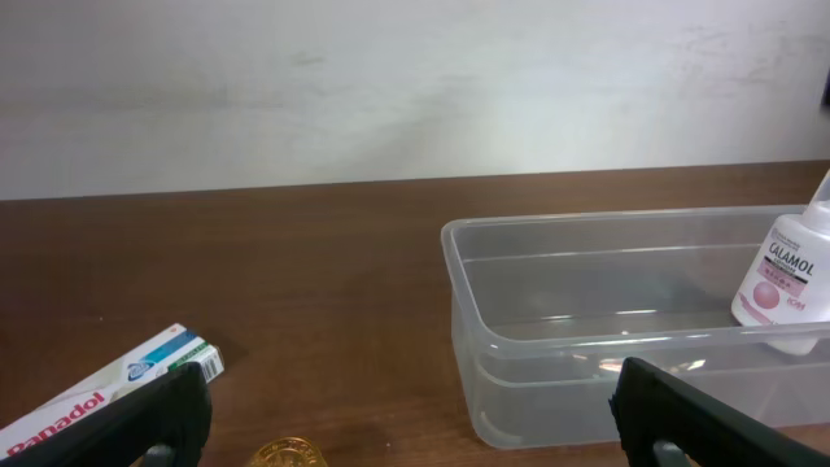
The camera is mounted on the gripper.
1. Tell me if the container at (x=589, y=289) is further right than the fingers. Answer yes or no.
Yes
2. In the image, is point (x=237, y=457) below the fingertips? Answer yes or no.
Yes.
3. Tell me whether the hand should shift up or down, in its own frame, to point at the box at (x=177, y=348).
For pointing at the box at (x=177, y=348), the required vertical shift in the tool frame is down.
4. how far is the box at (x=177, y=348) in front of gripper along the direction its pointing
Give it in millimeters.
I'd say 164 millimeters.
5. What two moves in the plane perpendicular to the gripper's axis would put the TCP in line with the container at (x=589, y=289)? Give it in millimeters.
Shift 143 millimeters to the right and 122 millimeters down.
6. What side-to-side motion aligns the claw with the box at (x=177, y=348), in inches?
Should be 6.8 inches to the left.
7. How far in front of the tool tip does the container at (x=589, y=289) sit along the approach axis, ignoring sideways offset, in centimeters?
Still 22.1 centimeters.
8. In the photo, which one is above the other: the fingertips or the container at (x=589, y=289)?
In the photo, the container at (x=589, y=289) is above the fingertips.
